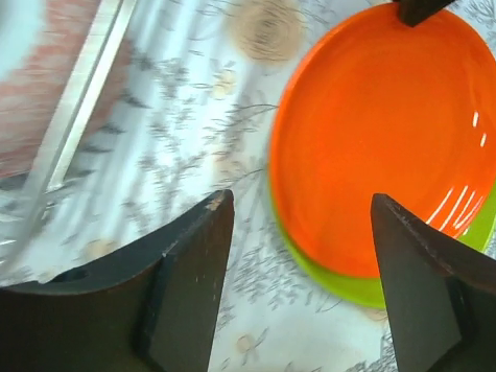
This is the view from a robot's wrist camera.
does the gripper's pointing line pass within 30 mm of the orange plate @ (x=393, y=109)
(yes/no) No
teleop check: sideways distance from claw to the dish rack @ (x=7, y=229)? 144 mm left
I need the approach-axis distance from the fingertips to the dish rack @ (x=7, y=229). 15 mm
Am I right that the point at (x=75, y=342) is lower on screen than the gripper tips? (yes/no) Yes
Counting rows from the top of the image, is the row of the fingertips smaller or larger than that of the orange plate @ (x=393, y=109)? Larger
